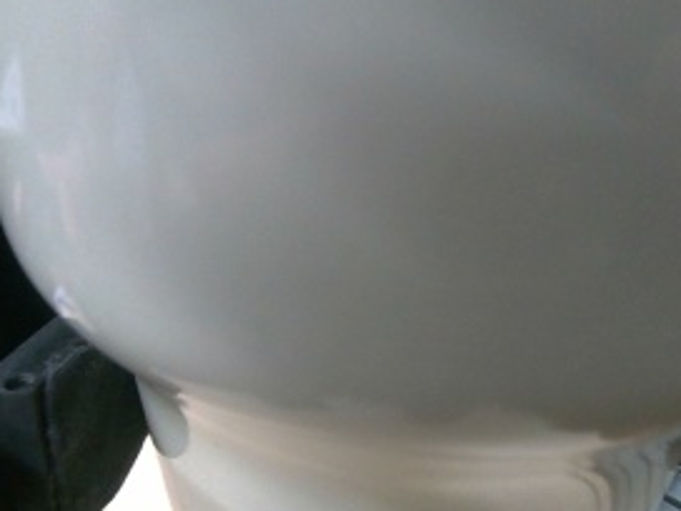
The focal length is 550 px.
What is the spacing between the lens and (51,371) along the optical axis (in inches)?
2.67

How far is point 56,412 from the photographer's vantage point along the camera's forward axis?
0.067 metres

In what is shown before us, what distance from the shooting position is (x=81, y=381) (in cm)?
7.2

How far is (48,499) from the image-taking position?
68mm

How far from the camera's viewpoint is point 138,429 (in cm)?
8.5

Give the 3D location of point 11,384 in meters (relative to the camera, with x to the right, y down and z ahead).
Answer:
(-0.041, 0.016, 0.067)

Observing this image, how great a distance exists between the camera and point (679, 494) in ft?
0.794

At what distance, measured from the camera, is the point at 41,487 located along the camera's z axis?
2.65 inches

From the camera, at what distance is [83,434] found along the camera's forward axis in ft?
0.238

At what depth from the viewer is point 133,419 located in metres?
0.084
